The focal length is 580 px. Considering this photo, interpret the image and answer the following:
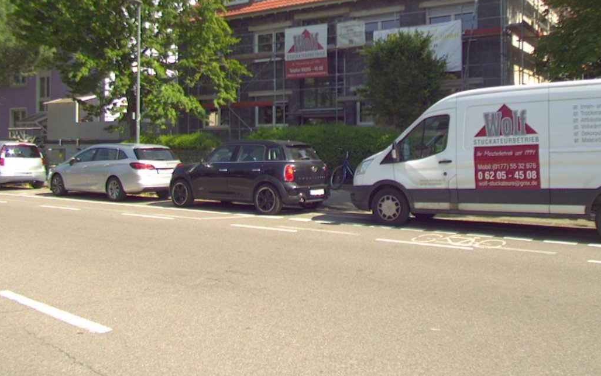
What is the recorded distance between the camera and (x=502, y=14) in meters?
19.7

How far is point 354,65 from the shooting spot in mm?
22945

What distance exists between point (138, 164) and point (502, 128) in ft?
29.4

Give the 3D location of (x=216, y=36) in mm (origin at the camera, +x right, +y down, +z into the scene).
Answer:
(-3521, -6240, 24219)

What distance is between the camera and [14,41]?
27.1m

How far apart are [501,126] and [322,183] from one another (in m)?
4.28

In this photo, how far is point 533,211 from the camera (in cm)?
930

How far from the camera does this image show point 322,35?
22728 millimetres

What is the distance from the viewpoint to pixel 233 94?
23.8m

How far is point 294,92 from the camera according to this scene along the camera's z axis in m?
24.7

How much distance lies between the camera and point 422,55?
1710 cm

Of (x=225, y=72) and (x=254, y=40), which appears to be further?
(x=254, y=40)

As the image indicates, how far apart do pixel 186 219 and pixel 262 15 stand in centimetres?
1512

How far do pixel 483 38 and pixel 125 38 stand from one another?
1246 centimetres

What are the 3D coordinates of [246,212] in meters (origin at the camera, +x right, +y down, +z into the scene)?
(-1.19, 0.51, 12.95)

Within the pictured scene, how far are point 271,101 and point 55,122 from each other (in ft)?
45.7

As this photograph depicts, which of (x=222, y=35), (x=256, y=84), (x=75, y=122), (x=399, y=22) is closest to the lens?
(x=399, y=22)

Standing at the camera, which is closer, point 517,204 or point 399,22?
point 517,204

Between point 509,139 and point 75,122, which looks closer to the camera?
point 509,139

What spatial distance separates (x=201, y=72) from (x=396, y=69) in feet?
29.4

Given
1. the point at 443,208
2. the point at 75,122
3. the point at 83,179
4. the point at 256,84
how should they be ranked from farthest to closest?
1. the point at 75,122
2. the point at 256,84
3. the point at 83,179
4. the point at 443,208

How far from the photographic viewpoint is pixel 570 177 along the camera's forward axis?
29.3 feet

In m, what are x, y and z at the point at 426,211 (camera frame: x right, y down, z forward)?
(2.22, 0.39, 10.34)
